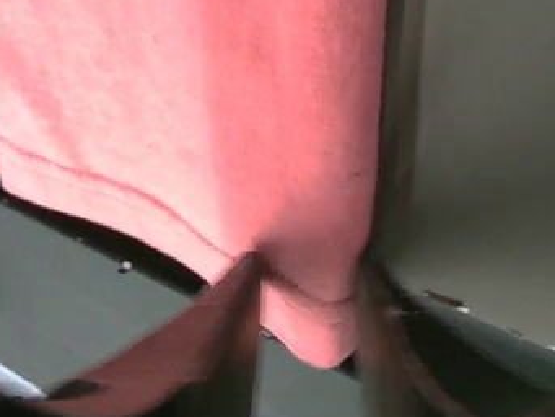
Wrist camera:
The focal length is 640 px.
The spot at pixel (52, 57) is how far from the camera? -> 16.1 centimetres.
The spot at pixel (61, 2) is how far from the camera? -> 14.8 centimetres.
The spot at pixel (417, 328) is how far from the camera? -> 9.7 centimetres.
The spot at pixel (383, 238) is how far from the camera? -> 14.2 centimetres.
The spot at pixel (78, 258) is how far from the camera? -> 22.4 centimetres.
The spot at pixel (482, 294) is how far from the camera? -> 13.6 centimetres.
